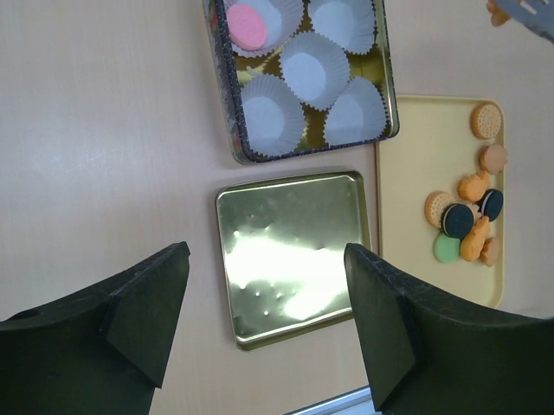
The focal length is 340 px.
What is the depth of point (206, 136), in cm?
33.3
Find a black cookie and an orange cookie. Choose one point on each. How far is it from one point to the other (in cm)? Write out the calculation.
Black cookie: at (456, 222), depth ≈ 43.2 cm
Orange cookie: at (486, 116), depth ≈ 45.9 cm
Difference in the image plane ≈ 15.5 cm
Depth difference = 45.9 − 43.2 = 2.7 cm
Distance = √(difference in the image plane² + depth difference²) = √(15.5² + 2.7²) = 15.7 cm
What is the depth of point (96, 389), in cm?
7.7
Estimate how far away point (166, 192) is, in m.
0.322
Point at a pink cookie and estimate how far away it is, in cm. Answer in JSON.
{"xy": [247, 25], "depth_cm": 31.9}
